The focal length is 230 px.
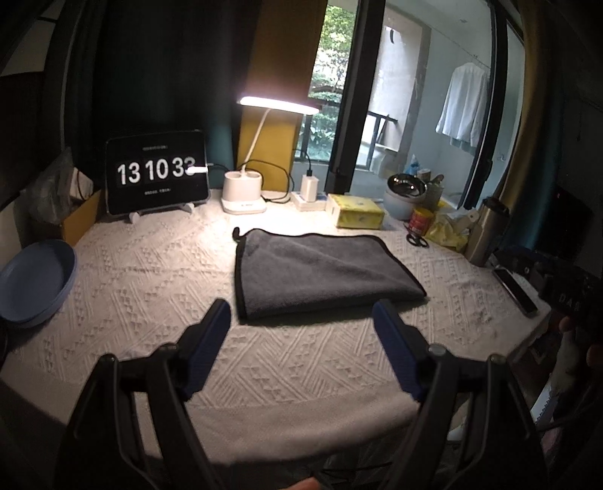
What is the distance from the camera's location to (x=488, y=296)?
358 mm

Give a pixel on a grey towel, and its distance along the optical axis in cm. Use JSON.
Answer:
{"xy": [320, 271], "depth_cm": 35.4}

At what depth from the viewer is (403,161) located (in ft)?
7.328

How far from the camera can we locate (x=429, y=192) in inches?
23.98

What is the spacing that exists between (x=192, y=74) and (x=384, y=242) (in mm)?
581

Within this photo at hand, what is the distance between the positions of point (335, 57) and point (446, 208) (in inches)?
98.15

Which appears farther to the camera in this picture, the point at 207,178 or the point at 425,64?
the point at 425,64

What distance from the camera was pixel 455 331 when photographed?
0.930 feet

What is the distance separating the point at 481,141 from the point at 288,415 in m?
1.357

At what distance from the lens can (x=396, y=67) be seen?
6.056 feet

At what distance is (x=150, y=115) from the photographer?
392 mm

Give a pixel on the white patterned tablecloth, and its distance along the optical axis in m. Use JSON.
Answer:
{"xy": [151, 271], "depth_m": 0.296}

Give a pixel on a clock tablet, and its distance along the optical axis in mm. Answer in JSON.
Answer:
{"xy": [156, 175], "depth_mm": 423}

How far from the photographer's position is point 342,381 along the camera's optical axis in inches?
8.48

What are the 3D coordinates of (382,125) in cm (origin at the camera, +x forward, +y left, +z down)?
(223.9, -92.9, -133.7)

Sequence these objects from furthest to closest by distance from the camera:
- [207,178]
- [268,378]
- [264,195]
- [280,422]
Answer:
[264,195], [207,178], [268,378], [280,422]

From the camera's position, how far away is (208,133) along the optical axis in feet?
1.553

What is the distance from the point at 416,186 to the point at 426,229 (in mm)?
140

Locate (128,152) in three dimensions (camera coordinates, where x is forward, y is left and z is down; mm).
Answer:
(374, 374, -202)

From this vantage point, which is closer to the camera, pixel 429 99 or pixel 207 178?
pixel 207 178
